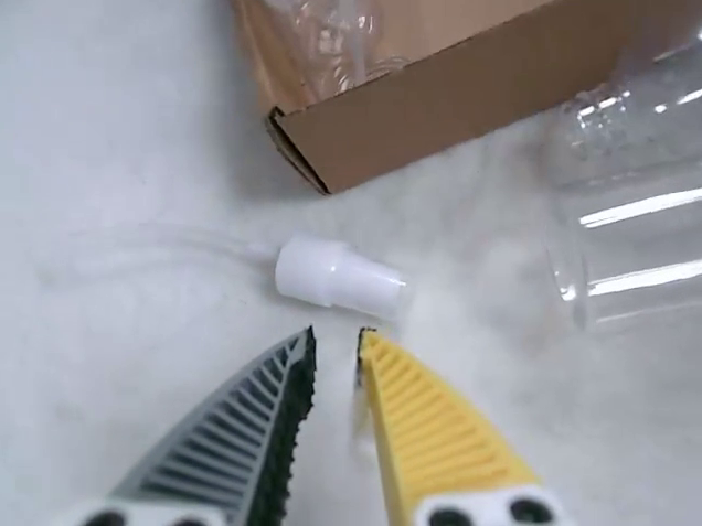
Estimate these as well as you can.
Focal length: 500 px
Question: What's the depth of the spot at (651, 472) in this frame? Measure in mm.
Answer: 130

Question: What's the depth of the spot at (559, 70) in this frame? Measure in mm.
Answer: 147

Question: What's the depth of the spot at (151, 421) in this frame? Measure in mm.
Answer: 174

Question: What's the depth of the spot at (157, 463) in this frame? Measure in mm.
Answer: 86

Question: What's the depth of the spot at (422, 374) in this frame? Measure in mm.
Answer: 111

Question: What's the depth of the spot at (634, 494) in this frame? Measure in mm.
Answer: 130

